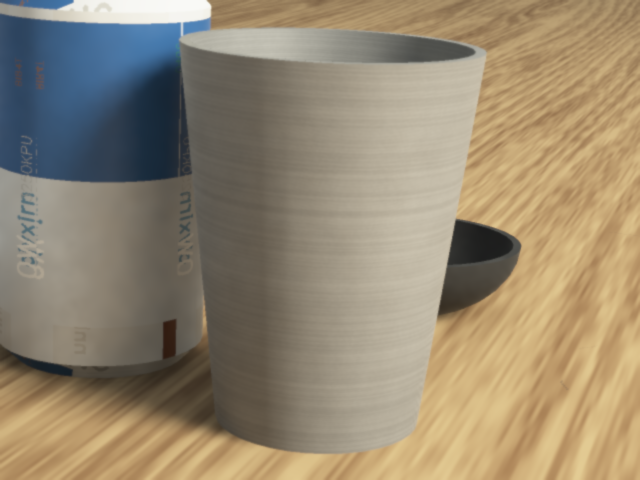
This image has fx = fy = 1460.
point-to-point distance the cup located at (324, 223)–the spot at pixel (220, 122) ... 39 mm.
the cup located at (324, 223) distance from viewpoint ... 385 mm.
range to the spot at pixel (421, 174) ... 389 mm.
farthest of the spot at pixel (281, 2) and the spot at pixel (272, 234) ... The spot at pixel (281, 2).
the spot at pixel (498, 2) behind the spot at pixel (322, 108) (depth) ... 1628 mm.
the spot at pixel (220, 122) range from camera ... 388 mm.
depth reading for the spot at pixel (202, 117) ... 395 mm.
